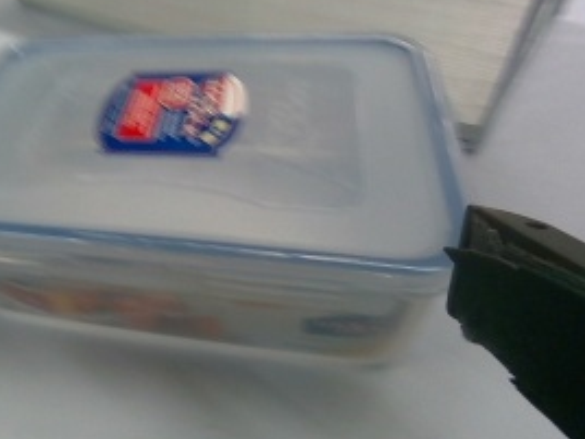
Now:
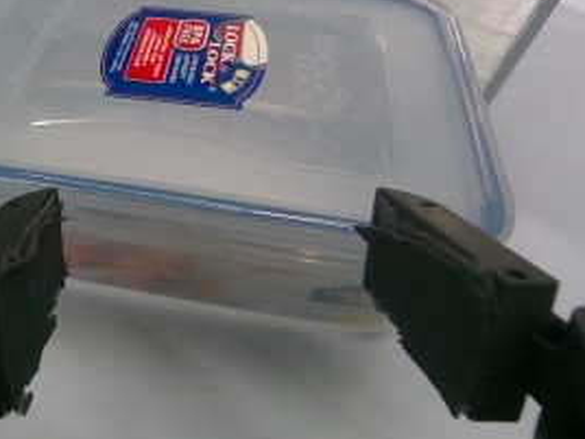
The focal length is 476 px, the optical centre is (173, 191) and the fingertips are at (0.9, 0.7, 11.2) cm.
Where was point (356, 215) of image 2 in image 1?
[327, 248]
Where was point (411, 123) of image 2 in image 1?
[381, 158]
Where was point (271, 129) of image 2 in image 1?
[248, 174]
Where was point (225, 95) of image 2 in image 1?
[205, 145]
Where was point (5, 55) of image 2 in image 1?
[17, 126]
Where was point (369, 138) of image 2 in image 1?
[339, 175]
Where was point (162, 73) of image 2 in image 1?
[149, 129]
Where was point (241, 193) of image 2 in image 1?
[219, 233]
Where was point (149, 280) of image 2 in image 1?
[152, 321]
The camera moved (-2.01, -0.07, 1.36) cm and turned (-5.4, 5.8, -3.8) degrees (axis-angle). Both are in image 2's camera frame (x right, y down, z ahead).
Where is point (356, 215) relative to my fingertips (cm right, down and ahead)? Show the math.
Match in image 1: (327, 248)
Lens distortion: small
With the camera's turn undone = (327, 248) rotated by (5.4, -5.8, 3.8) degrees = (272, 210)
Disparity in x = 272 - 356 = -84 px
Pixels from centre = 272 - 173 = 99 px
Depth = (focal length * move right - pixels from centre * move ahead) / disparity = (476 * (-2.01) - 99 * 1.36) / (-84) = (-956.76 - 134.64) / (-84) = -1091.4 / (-84) = 13.0 cm
Right of the camera = (x - centre x) * depth / focal length = (356 - 173) * 13.0 / 476 = 5.0 cm
Down from the camera = (y - centre y) * depth / focal length = (215 - 191) * 13.0 / 476 = 0.7 cm
From the fingertips = (right, down, depth) - fingertips = (5.0, 0.7, 13.0) - (0.9, 0.7, 11.2) = (4.1, 0.0, 1.8) cm
Would the fingertips close on that exact spot? no
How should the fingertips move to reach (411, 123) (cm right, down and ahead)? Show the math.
Match in image 1: (381, 158)
Lens distortion: small
With the camera's turn undone = (381, 158) rotated by (5.4, -5.8, 3.8) degrees = (331, 127)
Disparity in x = 331 - 411 = -80 px
Pixels from centre = 331 - 173 = 158 px
Depth = (focal length * move right - pixels from centre * move ahead) / disparity = (476 * (-2.01) - 158 * 1.36) / (-80) = (-956.76 - 214.88) / (-80) = -1171.64 / (-80) = 14.6 cm
Right of the camera = (x - centre x) * depth / focal length = (411 - 173) * 14.6 / 476 = 7.3 cm
Down from the camera = (y - centre y) * depth / focal length = (123 - 191) * 14.6 / 476 = -2.1 cm
From the fingertips = (right, down, depth) - fingertips = (7.3, -2.1, 14.6) - (0.9, 0.7, 11.2) = (6.4, -2.8, 3.4) cm
Would the fingertips close on that exact spot? no
